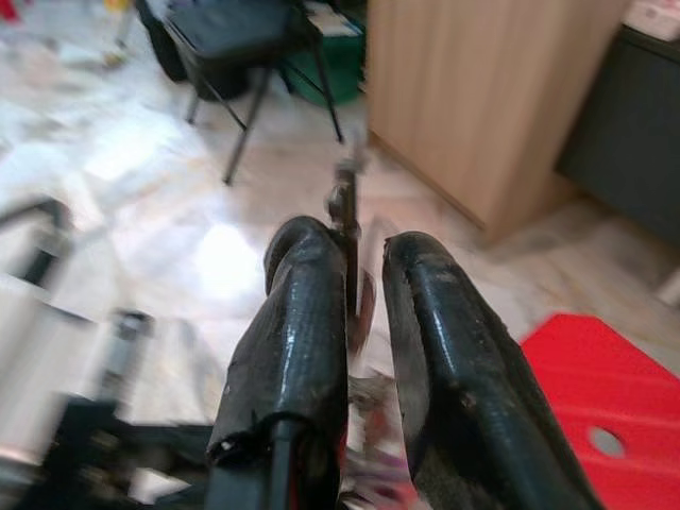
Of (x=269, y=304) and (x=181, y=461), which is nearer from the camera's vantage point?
(x=269, y=304)

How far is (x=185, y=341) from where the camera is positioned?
1030mm

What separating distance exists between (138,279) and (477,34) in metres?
1.03

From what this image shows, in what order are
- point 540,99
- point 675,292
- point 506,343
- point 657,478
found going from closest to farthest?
point 506,343 → point 657,478 → point 540,99 → point 675,292

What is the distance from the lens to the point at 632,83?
33.59 inches

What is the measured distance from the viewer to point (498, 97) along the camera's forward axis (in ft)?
3.04

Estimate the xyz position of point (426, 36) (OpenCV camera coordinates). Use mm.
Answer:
(209, -512, 1027)

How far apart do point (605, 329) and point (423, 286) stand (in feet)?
1.90

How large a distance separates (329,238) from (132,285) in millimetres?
1199

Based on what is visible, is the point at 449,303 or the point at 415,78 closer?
the point at 449,303

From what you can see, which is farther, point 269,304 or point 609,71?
point 609,71

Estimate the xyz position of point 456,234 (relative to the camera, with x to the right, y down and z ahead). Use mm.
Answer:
(335, -43, 1231)

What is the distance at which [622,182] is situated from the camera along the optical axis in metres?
0.94

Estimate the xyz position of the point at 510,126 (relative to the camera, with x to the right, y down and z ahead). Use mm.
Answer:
(373, -267, 933)

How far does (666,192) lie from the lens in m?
0.88

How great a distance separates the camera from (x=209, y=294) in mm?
1117

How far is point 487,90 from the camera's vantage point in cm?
94.4

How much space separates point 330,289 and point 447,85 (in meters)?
1.08

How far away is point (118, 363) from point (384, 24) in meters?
1.18

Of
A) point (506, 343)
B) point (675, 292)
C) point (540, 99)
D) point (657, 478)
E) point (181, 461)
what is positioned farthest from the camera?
point (675, 292)

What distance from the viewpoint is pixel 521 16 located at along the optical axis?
0.82m

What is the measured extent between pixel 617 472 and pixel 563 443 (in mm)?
488

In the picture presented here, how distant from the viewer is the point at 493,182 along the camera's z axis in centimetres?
104.2
